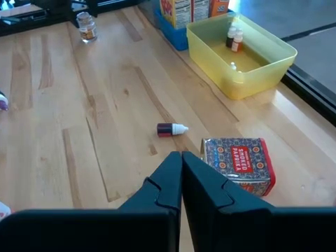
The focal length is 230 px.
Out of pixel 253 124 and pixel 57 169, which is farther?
pixel 253 124

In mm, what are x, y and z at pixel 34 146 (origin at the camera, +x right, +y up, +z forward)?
(-215, -33, 358)

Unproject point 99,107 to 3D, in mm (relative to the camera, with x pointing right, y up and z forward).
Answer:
(-125, 32, 408)

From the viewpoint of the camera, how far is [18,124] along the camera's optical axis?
0.390 meters

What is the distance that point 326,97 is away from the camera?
0.377 m

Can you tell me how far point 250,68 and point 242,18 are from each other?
105mm

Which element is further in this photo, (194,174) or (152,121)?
(152,121)

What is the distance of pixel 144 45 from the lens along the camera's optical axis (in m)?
0.534

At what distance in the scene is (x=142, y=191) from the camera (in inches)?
2.64

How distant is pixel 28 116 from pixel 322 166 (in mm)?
479

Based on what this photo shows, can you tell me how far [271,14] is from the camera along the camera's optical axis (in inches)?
92.84

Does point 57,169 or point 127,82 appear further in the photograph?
point 127,82

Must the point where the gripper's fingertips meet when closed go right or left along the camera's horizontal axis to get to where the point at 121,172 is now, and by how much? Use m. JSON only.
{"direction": "left", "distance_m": 0.074}

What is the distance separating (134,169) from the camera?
1.072ft

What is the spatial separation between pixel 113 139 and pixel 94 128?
0.042 m

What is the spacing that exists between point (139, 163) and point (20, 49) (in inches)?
18.02

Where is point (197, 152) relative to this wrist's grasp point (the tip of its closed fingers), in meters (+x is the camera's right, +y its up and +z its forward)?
(0.036, -0.021, 0.232)

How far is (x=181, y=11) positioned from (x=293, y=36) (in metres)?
2.038

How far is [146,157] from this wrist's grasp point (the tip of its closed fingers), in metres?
0.235

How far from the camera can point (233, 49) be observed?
48.9 centimetres

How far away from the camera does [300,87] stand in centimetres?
40.0

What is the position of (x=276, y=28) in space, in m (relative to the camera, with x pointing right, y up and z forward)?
(1.040, 0.933, 2.185)

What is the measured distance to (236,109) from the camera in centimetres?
39.4

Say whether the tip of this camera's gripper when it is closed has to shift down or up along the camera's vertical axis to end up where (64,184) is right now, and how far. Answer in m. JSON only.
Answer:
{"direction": "down", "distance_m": 0.063}

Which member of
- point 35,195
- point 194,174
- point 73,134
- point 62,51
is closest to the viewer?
point 194,174

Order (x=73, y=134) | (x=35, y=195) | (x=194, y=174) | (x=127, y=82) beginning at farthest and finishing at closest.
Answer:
(x=127, y=82) > (x=73, y=134) > (x=35, y=195) > (x=194, y=174)

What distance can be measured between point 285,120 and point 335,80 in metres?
1.685
